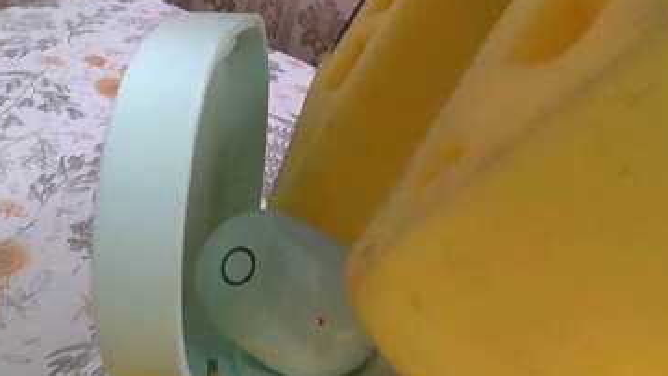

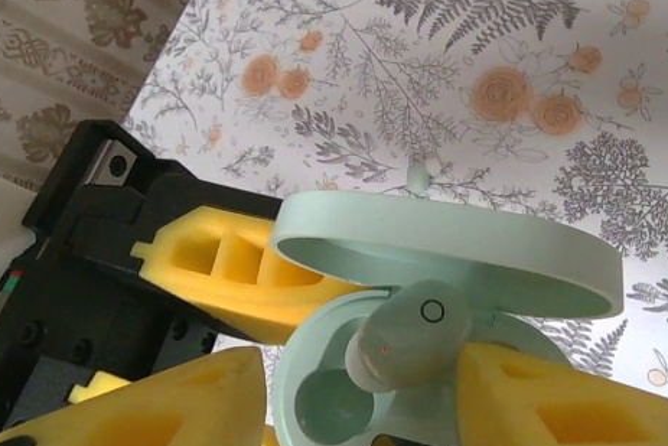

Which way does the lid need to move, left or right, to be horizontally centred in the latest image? Left
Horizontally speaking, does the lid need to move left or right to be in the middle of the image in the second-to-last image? Right
